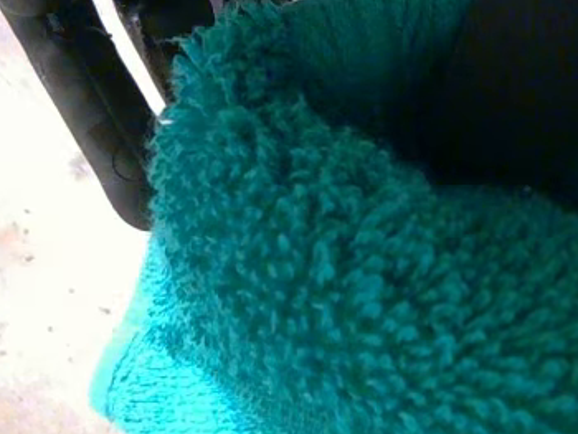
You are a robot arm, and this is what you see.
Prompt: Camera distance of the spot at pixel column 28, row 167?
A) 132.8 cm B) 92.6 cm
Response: B

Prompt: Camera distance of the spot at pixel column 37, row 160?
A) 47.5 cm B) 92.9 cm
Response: B

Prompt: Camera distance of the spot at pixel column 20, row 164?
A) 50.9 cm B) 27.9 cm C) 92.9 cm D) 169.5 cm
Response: C

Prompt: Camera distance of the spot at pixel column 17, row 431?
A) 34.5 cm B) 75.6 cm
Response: B

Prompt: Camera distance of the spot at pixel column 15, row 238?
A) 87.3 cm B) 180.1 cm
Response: A

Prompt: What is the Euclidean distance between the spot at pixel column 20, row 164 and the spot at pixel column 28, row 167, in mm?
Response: 14 mm.

